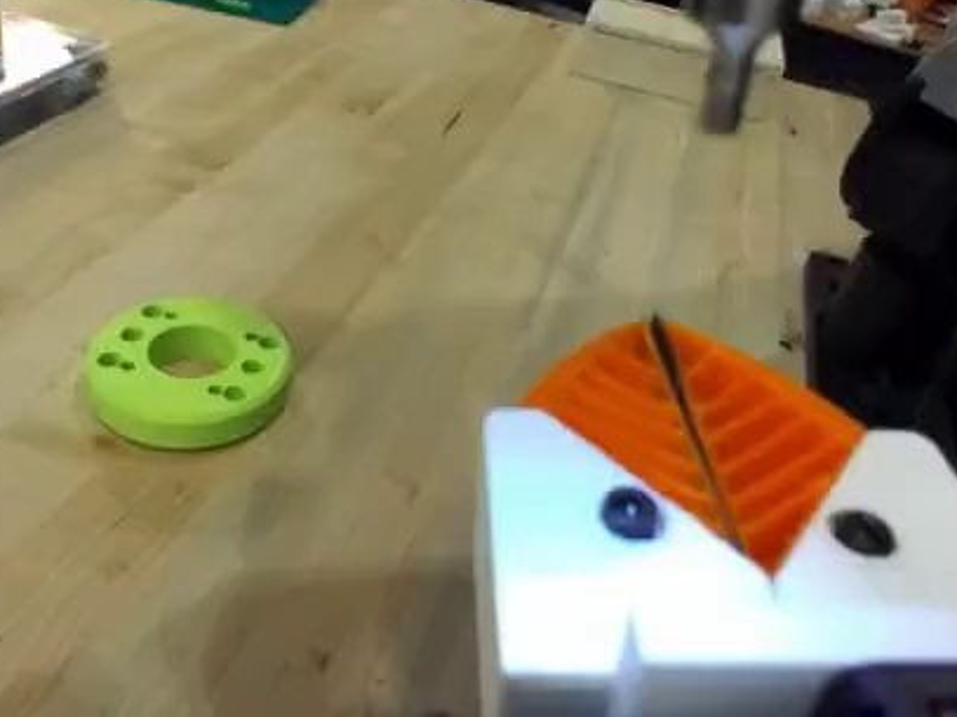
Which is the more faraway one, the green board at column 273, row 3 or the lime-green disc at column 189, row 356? the green board
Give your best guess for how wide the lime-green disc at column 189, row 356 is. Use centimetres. 8.7 cm
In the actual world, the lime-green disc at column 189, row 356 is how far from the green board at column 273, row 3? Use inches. 21.4 in
